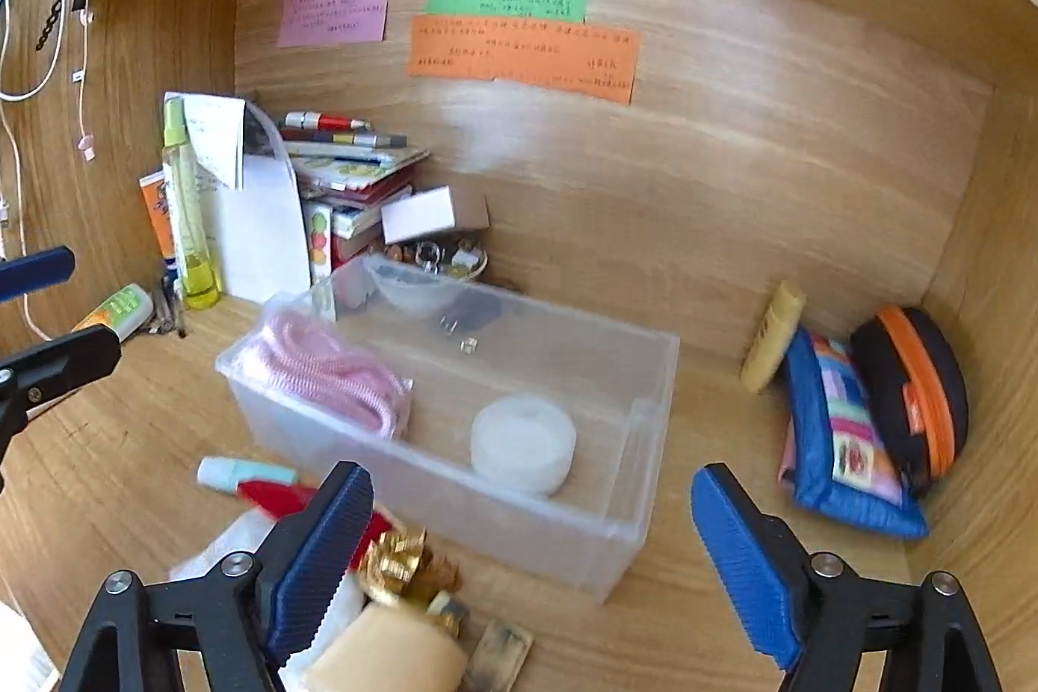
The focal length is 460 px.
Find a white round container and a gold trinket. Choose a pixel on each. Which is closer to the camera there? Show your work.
White round container: pixel (524, 444), depth: about 27.3 cm
Gold trinket: pixel (406, 571), depth: about 19.2 cm
Compare the depths: 19.2 < 27.3
Answer: gold trinket
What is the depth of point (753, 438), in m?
0.34
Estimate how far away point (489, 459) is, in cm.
26.3
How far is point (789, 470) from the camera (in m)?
0.30
